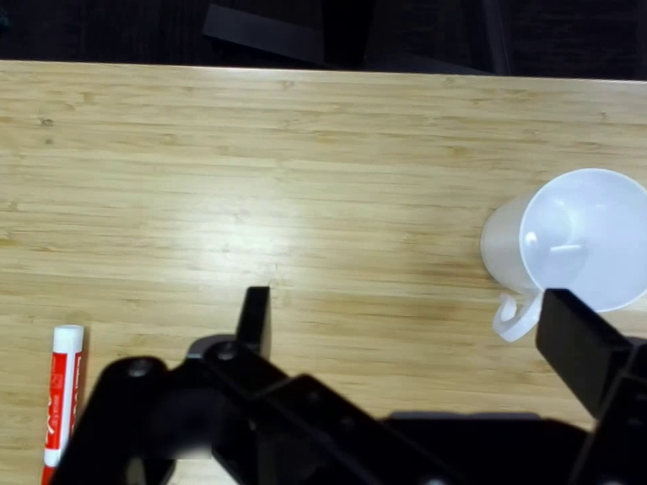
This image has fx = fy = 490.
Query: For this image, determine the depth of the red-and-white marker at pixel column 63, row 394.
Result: 13.1 inches
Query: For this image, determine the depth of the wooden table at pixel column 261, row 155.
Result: 13.6 inches
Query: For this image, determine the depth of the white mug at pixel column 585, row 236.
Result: 11.4 inches
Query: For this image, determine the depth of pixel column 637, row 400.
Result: 3.7 inches
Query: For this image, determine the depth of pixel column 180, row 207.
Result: 13.7 inches
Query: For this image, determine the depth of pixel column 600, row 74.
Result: 42.3 inches
